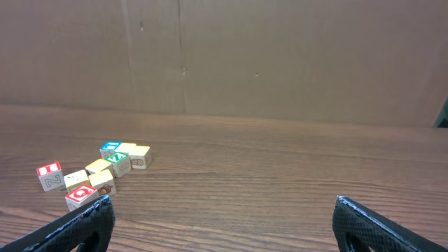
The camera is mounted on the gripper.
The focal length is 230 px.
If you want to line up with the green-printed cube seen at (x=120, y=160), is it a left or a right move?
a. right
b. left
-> b. left
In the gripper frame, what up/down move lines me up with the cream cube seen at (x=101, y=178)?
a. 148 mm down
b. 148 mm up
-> a. 148 mm down
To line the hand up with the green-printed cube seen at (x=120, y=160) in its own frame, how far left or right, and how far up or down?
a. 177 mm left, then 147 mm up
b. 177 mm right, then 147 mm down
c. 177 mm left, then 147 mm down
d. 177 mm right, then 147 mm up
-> c. 177 mm left, then 147 mm down
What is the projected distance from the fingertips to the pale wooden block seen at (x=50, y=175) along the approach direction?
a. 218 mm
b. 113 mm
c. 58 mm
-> a. 218 mm
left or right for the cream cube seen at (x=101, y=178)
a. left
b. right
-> a. left
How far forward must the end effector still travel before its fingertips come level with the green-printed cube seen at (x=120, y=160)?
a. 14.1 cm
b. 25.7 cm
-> b. 25.7 cm
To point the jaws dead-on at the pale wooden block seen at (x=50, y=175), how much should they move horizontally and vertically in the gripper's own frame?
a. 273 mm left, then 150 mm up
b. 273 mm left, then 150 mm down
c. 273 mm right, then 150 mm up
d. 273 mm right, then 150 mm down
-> b. 273 mm left, then 150 mm down
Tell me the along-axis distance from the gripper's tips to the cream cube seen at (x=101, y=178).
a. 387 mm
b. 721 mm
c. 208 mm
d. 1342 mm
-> c. 208 mm
